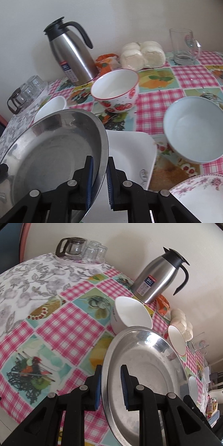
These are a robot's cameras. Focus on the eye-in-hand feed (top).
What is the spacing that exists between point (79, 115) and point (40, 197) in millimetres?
141

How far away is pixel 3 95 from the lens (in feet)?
2.70

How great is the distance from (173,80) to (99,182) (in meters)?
0.31

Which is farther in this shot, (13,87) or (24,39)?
(13,87)

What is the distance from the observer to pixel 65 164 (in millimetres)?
153

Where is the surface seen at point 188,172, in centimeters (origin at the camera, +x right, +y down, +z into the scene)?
(12.5, 9.0, 14.8)

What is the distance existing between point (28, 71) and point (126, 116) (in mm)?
716

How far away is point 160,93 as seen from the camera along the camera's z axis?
0.28 m

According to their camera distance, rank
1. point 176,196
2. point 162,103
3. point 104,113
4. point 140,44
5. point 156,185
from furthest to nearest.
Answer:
1. point 140,44
2. point 104,113
3. point 162,103
4. point 156,185
5. point 176,196

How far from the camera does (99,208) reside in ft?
0.46

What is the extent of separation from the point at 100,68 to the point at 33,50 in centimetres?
43.3

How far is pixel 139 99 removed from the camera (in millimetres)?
295

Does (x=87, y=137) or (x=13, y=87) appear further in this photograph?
(x=13, y=87)

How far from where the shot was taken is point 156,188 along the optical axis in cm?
15.1

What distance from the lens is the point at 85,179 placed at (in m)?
0.08

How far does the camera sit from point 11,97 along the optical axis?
0.51 meters

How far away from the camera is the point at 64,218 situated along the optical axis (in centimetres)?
4.0

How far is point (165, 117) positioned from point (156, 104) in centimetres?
9.9

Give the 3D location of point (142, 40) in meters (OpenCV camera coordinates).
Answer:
(0.140, -0.306, 0.455)

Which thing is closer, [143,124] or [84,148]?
[84,148]

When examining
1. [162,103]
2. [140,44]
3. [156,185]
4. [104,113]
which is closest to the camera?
[156,185]

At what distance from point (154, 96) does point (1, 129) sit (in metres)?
1.63

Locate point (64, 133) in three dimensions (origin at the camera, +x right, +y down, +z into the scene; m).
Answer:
(-0.081, 0.036, 0.197)
